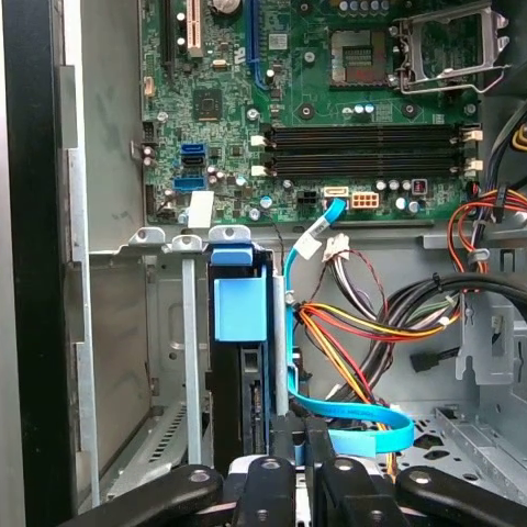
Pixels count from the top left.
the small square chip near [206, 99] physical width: 20 mm
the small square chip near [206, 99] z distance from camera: 312 mm
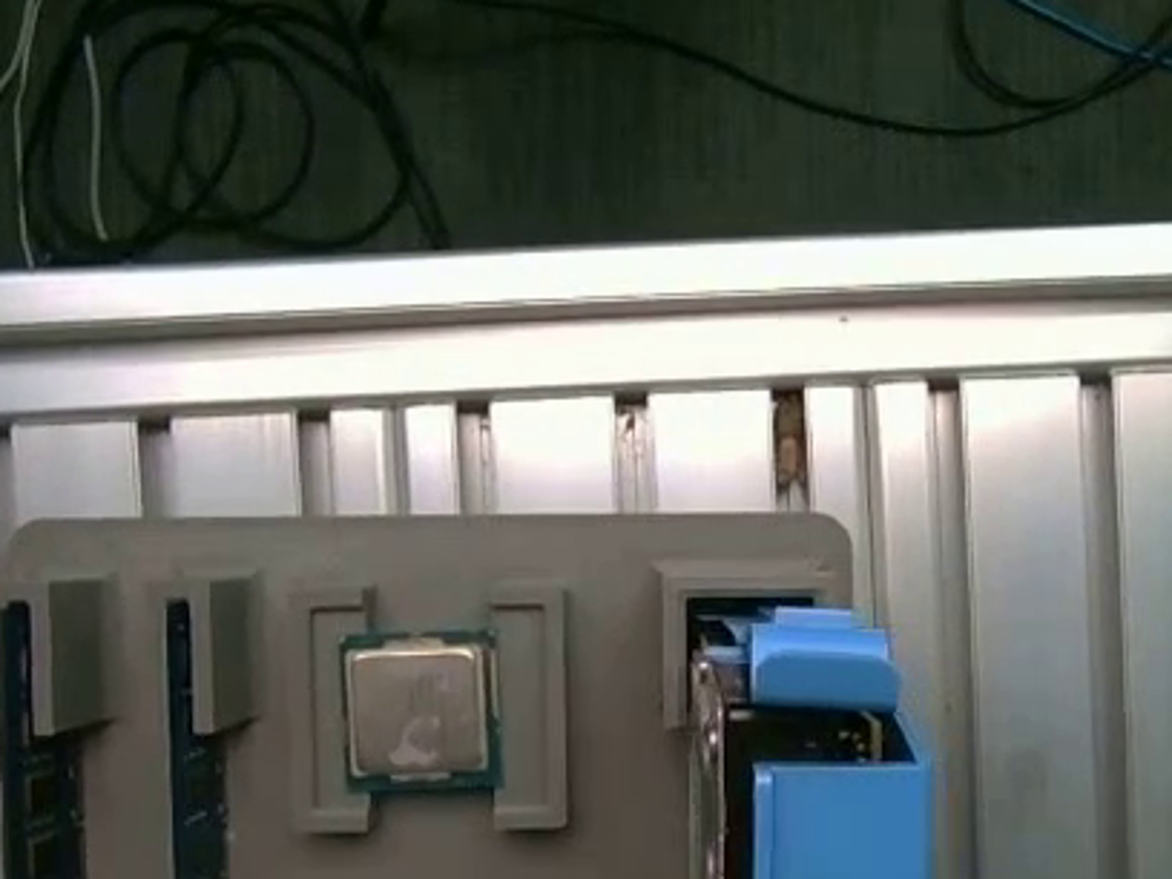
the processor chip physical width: 35 mm
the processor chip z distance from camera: 269 mm
